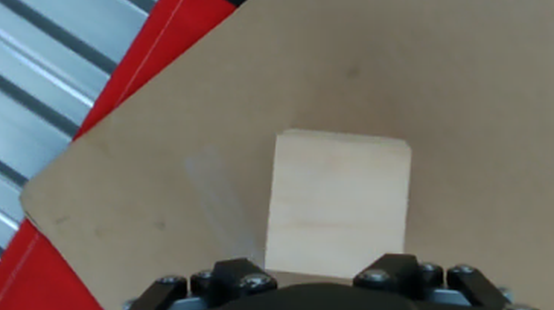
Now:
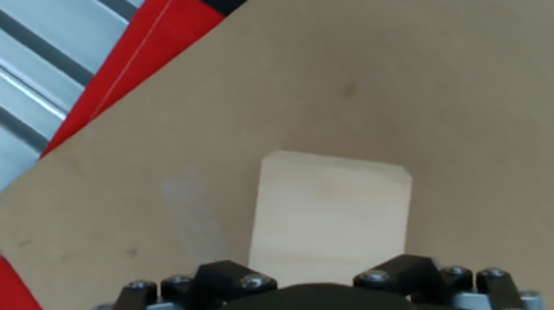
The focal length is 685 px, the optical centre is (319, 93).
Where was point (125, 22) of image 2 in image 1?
[145, 14]
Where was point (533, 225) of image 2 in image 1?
[524, 191]
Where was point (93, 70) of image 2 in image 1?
[117, 60]
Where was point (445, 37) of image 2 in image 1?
[440, 21]
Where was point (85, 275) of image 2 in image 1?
[117, 247]
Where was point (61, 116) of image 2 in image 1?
[89, 103]
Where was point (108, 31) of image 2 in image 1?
[129, 23]
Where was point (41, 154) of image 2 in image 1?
[73, 138]
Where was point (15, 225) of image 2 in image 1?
[51, 203]
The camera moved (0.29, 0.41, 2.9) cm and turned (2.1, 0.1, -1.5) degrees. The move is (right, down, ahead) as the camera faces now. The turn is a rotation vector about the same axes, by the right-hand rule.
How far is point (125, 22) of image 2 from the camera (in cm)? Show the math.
Match in image 1: (145, 14)
Lens distortion: small
Corrected for the turn = (145, 14) rotated by (-2.1, -0.1, 1.5) degrees = (146, 35)
Shift in x = 146 − 125 = 21 px
Pixels from centre = 146 − 319 = -173 px
Depth = (focal length × move right − pixels from centre × move ahead) ÷ shift = (685 × 0.29 − (-173) × 2.9) ÷ 21 = (198.65 − (-501.7)) ÷ 21 = 700.35 ÷ 21 = 33.4 cm
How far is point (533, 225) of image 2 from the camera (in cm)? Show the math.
Match in image 1: (524, 191)
Lens distortion: small
Corrected for the turn = (524, 191) rotated by (-2.1, -0.1, 1.5) degrees = (521, 222)
Shift in x = 521 − 533 = -12 px
Pixels from centre = 521 − 319 = 202 px
Depth = (focal length × move right − pixels from centre × move ahead) ÷ shift = (685 × 0.29 − 202 × 2.9) ÷ (-12) = (198.65 − 585.8) ÷ (-12) = -387.15 ÷ (-12) = 32.3 cm
